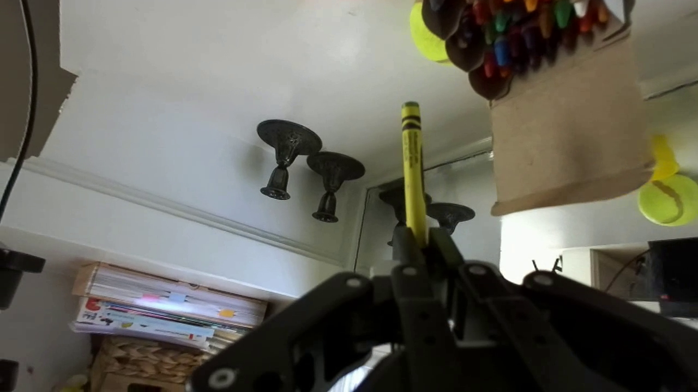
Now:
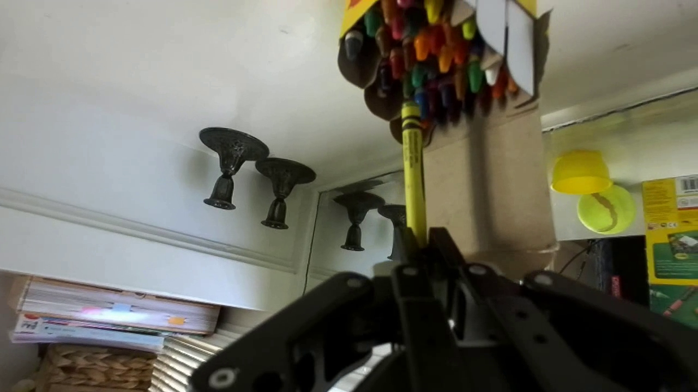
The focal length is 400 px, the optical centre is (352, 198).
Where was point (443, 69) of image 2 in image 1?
[529, 8]
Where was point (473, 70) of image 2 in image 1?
[560, 6]
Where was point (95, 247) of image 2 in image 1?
[162, 230]
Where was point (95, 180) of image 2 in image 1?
[163, 168]
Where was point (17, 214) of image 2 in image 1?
[95, 195]
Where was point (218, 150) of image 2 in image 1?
[275, 142]
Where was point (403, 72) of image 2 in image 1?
[486, 17]
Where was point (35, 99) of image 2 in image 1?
[113, 93]
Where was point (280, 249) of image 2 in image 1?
[329, 242]
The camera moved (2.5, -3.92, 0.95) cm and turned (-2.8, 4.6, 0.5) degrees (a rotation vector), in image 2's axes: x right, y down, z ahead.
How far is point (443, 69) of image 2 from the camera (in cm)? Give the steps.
In image 1: (529, 8)
Lens distortion: small
With the camera's turn undone = (529, 8) rotated by (2.8, -4.6, -0.5) degrees = (494, -11)
Shift in y = -11 - 69 = -80 px
Pixels from centre = -11 - 198 = -209 px
Depth = (focal length * move down - pixels from centre * move ahead) / shift = (400 * (-3.92) - (-209) * 0.95) / (-80) = (-1568 - (-198.55)) / (-80) = -1369.45 / (-80) = 17.1 cm
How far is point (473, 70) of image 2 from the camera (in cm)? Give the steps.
In image 1: (560, 6)
Lens distortion: small
With the camera's turn undone = (560, 6) rotated by (2.8, -4.6, -0.5) degrees = (524, -13)
Shift in y = -13 - 70 = -83 px
Pixels from centre = -13 - 198 = -211 px
Depth = (focal length * move down - pixels from centre * move ahead) / shift = (400 * (-3.92) - (-211) * 0.95) / (-83) = (-1568 - (-200.45)) / (-83) = -1367.55 / (-83) = 16.5 cm
